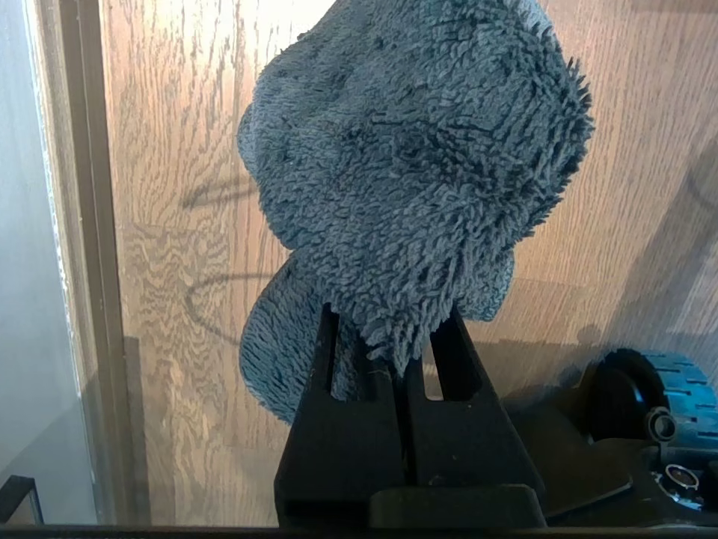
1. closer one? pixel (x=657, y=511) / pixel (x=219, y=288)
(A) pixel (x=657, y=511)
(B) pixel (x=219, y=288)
(A) pixel (x=657, y=511)
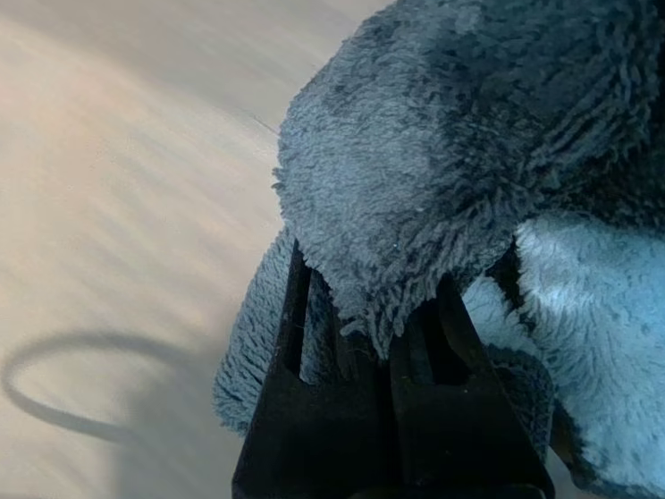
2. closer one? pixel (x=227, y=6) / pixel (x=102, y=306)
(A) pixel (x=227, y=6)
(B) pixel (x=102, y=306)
(A) pixel (x=227, y=6)
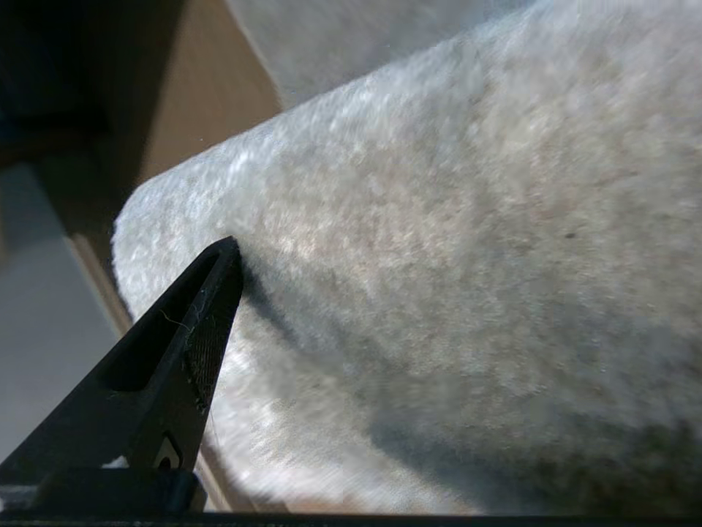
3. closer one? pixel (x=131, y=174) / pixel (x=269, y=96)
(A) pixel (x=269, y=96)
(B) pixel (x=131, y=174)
(A) pixel (x=269, y=96)
